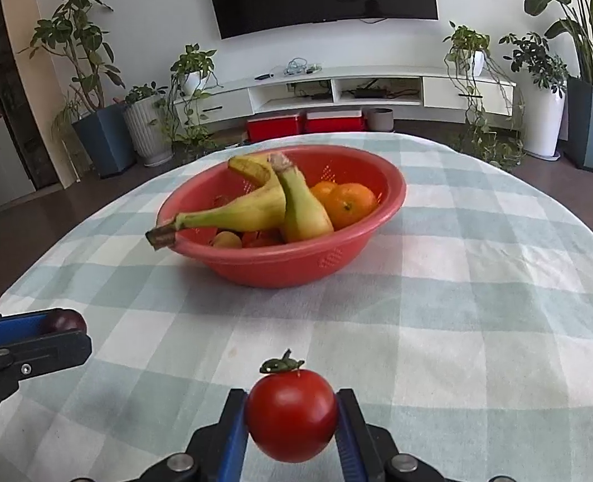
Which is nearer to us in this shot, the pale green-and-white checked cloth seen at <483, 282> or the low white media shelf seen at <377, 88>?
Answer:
The pale green-and-white checked cloth.
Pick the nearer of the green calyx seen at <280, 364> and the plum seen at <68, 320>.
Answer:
The green calyx.
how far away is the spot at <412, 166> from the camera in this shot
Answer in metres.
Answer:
0.41 metres.
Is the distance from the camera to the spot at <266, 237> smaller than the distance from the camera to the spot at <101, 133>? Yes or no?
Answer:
Yes.
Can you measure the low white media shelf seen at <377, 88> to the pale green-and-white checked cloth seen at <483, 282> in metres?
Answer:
2.04 metres.
